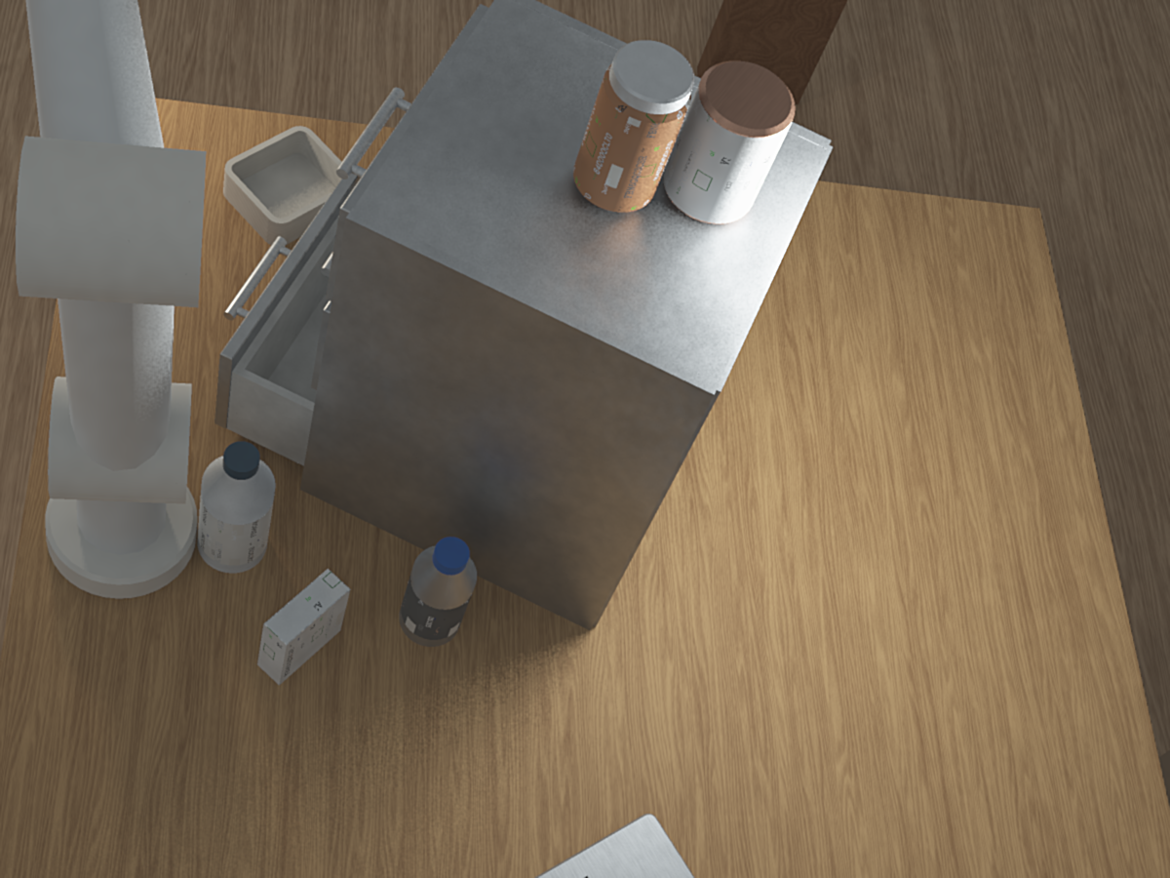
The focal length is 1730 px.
1. Find the distance between the bottle at pixel (x=438, y=593) and the camera.
(1) 0.67 m
(2) 1.47 m
2
2. Find the distance between the jar at pixel (x=634, y=126) and the camera.
(1) 0.64 m
(2) 1.24 m
2
3. Find the distance between the can at pixel (x=727, y=141) and the camera.
(1) 1.26 m
(2) 0.55 m
(3) 1.90 m
(4) 0.84 m
1
